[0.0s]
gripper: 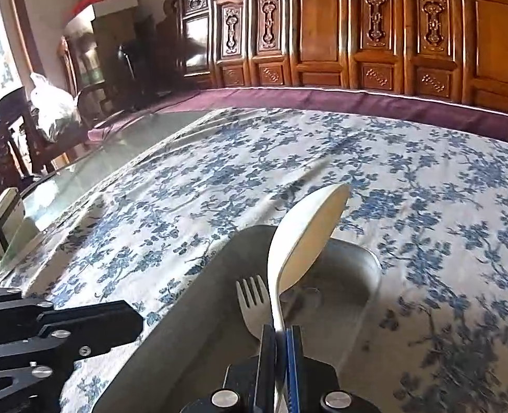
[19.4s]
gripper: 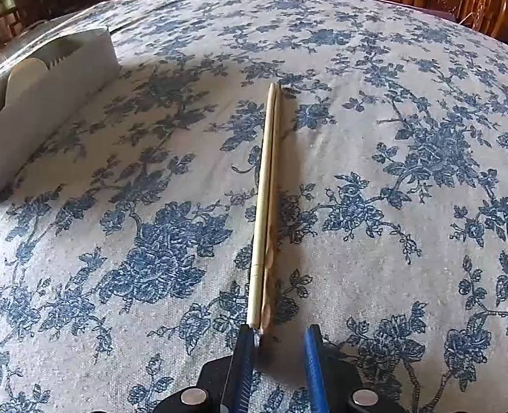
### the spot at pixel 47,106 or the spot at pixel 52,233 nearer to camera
The spot at pixel 52,233, I think.

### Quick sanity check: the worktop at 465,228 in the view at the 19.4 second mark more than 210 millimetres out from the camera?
no

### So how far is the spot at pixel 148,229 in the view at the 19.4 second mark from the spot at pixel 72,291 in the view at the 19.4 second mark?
About 53 millimetres.

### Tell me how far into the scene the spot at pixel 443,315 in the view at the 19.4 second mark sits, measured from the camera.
123 millimetres or so.

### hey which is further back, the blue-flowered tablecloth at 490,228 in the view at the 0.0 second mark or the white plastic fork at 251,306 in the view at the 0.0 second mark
It would be the blue-flowered tablecloth.

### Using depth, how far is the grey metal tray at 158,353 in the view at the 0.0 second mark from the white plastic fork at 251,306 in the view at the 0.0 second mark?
Estimated: 80 millimetres.

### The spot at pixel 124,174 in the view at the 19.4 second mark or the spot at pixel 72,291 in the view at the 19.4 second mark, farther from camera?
The spot at pixel 124,174 in the view at the 19.4 second mark, I'd say.

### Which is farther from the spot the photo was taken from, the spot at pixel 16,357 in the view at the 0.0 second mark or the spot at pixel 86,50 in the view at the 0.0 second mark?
the spot at pixel 86,50 in the view at the 0.0 second mark

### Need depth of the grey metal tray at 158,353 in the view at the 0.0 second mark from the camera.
Estimated at 199 millimetres.

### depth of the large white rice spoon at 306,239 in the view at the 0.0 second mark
Roughly 137 millimetres.

